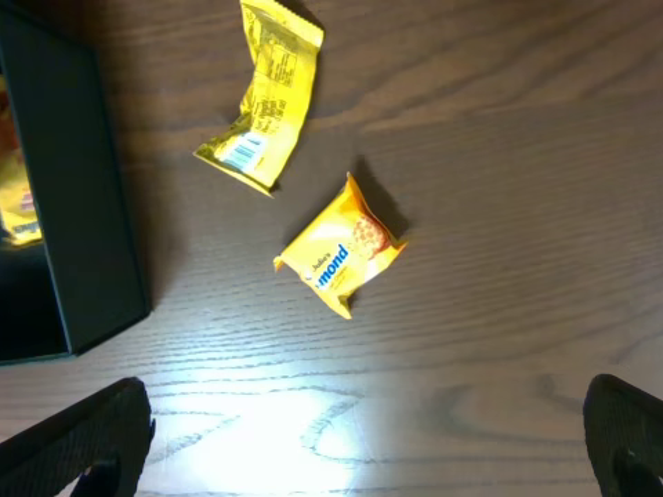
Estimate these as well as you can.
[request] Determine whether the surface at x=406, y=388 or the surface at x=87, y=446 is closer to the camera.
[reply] The surface at x=87, y=446.
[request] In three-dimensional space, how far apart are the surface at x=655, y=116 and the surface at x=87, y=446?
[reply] 33.9 cm.
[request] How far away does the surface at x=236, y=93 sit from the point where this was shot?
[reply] 29.4 cm.
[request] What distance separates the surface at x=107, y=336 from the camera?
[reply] 27.9 cm.
